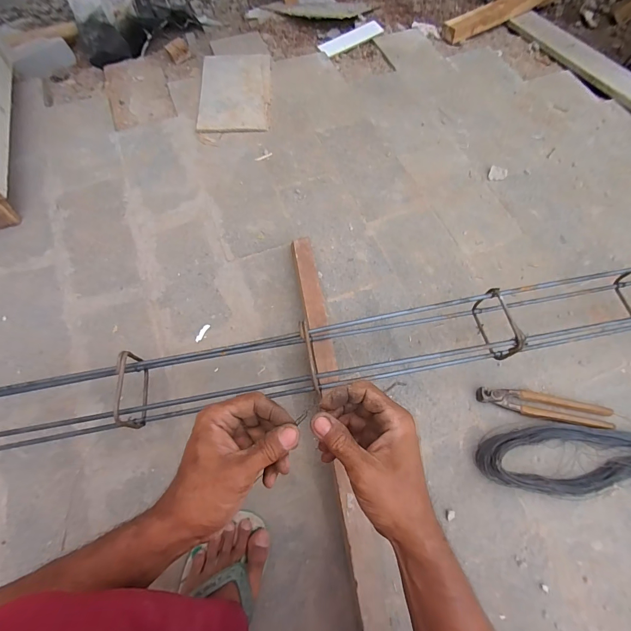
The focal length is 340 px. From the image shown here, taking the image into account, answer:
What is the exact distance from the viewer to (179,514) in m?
0.264

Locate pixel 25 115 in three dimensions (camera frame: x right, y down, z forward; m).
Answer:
(-0.715, -0.493, 0.828)

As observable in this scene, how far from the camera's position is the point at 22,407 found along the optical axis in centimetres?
54.5

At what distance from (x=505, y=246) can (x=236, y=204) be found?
1.880 feet

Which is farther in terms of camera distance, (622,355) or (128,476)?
(622,355)

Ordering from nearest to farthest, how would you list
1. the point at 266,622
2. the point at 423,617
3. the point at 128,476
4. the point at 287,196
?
the point at 423,617
the point at 266,622
the point at 128,476
the point at 287,196

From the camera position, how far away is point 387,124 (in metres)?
0.826

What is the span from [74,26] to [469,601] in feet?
6.023

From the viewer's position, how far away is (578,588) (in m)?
0.474

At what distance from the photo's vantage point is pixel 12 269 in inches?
25.88

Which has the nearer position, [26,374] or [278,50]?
[26,374]

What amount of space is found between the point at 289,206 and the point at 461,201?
1.239ft

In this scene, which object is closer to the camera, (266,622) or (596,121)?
(266,622)

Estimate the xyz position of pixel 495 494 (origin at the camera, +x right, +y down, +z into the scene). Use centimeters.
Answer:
(27.8, 27.6, 51.8)

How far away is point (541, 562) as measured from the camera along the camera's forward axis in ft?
1.596

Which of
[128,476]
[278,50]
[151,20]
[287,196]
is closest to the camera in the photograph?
[128,476]

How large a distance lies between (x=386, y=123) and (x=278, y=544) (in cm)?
90.2

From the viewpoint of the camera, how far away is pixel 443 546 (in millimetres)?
277

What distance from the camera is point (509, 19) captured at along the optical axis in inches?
41.65

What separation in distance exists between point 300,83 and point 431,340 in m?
0.746

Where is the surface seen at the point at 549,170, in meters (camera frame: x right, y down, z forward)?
(0.540, -0.335, 0.777)

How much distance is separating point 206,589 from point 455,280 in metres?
0.636

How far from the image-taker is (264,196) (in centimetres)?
73.8
